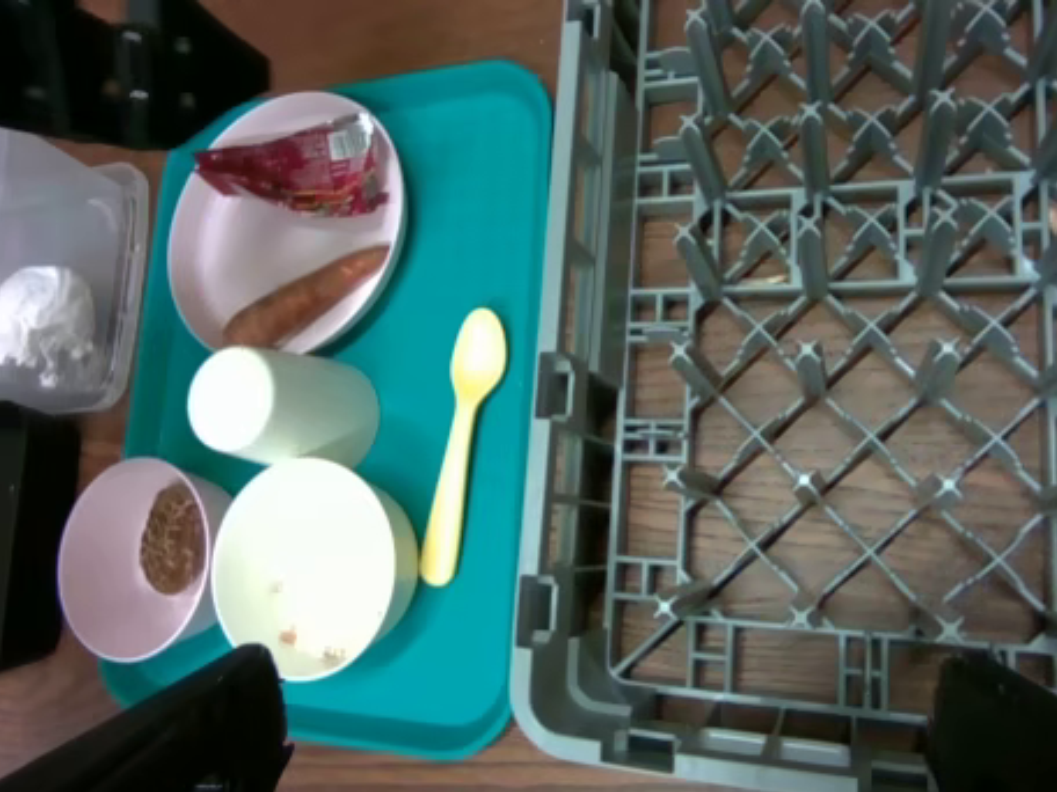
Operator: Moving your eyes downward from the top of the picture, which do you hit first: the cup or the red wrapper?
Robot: the red wrapper
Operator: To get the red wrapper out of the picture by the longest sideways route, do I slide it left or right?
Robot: right
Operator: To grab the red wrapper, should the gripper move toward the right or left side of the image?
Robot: left
